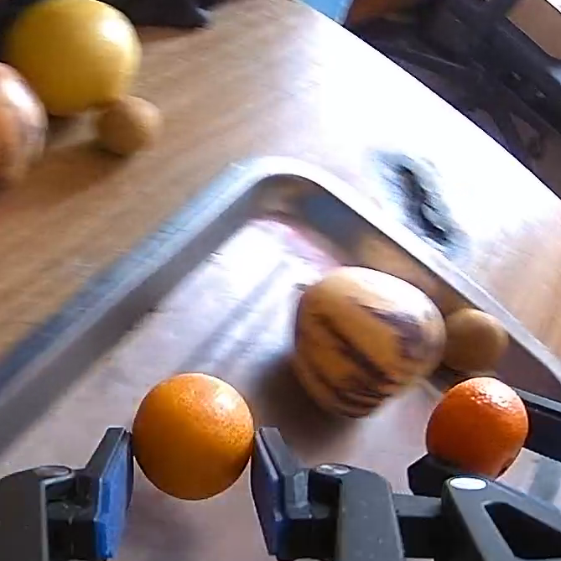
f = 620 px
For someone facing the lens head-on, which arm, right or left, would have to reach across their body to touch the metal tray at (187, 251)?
left
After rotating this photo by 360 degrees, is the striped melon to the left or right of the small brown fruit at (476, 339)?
left
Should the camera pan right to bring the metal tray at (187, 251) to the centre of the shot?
no
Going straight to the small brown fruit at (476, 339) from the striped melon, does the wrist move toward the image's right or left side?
right
